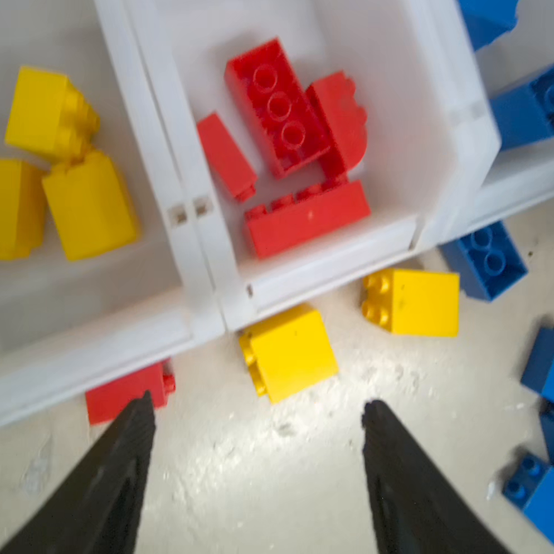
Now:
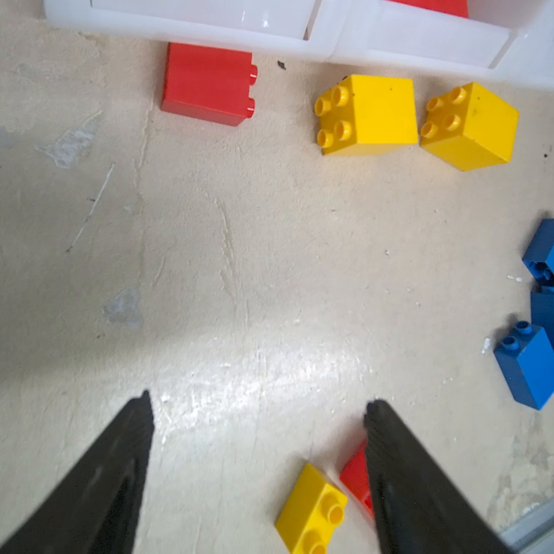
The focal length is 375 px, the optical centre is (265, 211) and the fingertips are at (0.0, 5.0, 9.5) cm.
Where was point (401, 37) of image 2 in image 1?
[289, 285]
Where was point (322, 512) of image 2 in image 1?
out of view
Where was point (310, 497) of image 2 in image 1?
out of view
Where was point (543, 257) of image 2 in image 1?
[540, 386]
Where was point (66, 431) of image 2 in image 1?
out of view
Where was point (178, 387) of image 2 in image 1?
out of view
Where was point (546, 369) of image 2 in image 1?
out of view
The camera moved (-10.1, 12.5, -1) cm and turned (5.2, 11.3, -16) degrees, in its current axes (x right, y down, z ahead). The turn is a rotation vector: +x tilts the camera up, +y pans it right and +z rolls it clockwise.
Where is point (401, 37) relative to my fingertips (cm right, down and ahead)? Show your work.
Same point in image 1: (289, 285)
Lens distortion: small
Corrected for the turn = (289, 285) rotated by (-5.2, -11.3, 16) degrees = (188, 315)
Disparity in y = 315 - 37 = 278 px
Pixels from centre = 315 - 211 = 104 px
Depth = (focal length * move down - pixels from centre * move ahead) / disparity = (375 * 12.5 - 104 * (-1)) / 278 = (4687.5 - (-104)) / 278 = 4791.5 / 278 = 17.2 cm
Right of the camera ≈ 6.3 cm
Down from the camera ≈ -7.5 cm
From the fingertips = (right, down, depth) - fingertips = (6.3, -7.5, 17.2) - (0.0, 5.0, 9.5) = (6.3, -12.5, 7.7) cm
If I closed now, would that point be between the fingertips? no
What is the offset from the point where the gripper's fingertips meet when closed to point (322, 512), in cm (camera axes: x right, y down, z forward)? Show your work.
Same point in image 1: out of view, so can't triangulate
Depth ≈ 17.1 cm
Right of the camera ≈ 2.6 cm
Down from the camera ≈ 12.9 cm
From the fingertips = (right, down, depth) - fingertips = (2.6, 12.9, 17.1) - (0.0, 5.0, 9.5) = (2.6, 7.9, 7.6) cm
If I closed now, would that point be between the fingertips? no
